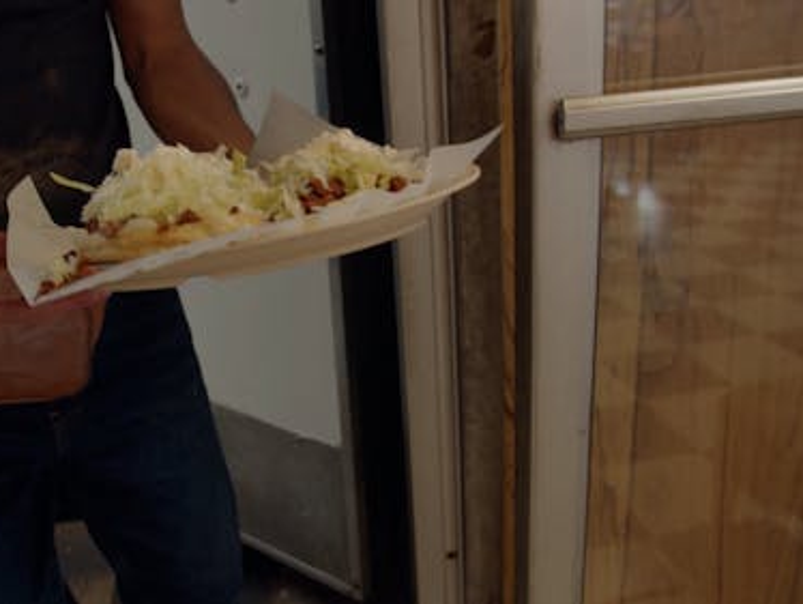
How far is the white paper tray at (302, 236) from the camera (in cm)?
57.2
